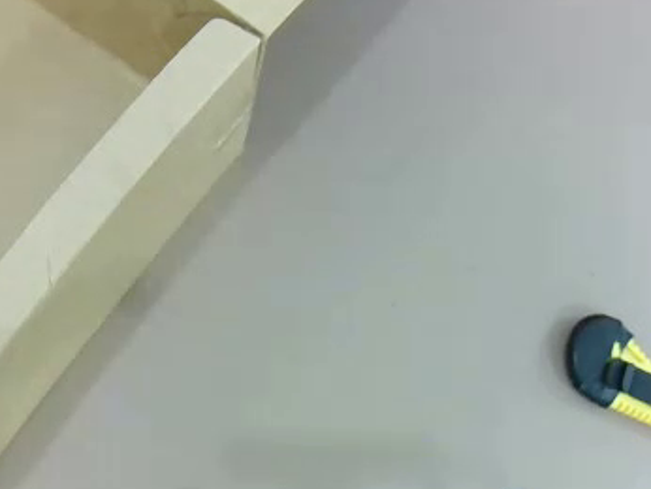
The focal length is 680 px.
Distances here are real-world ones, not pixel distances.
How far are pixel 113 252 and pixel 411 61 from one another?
0.555 feet

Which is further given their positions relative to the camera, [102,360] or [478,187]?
[478,187]

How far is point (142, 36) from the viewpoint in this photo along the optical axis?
25.6 centimetres

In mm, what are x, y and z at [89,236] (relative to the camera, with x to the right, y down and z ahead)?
(-63, -3, 176)

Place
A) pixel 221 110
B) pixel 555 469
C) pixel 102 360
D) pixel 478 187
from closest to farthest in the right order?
pixel 221 110
pixel 102 360
pixel 555 469
pixel 478 187

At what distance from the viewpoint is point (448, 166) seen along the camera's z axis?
0.296 metres

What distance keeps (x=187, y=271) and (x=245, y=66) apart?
9.4cm

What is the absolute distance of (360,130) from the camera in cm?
29.3

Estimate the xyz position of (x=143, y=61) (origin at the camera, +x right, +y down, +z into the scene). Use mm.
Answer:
(-75, -78, 274)

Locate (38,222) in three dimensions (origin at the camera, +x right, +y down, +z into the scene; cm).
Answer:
(-7.6, -0.7, 17.2)

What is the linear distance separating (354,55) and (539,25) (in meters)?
0.102

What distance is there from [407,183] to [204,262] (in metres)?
0.092

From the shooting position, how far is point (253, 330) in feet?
0.862

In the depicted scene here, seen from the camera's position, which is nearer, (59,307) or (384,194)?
(59,307)

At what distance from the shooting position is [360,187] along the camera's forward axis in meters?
0.286

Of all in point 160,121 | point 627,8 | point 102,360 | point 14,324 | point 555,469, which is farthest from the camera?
point 627,8

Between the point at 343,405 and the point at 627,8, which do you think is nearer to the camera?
the point at 343,405

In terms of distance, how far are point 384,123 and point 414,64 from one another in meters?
0.035

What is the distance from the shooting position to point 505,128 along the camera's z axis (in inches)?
12.10

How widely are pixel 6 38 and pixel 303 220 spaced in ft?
0.520

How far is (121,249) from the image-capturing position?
0.702 feet

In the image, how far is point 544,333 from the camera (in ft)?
0.936

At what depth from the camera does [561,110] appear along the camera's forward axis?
31.7 cm
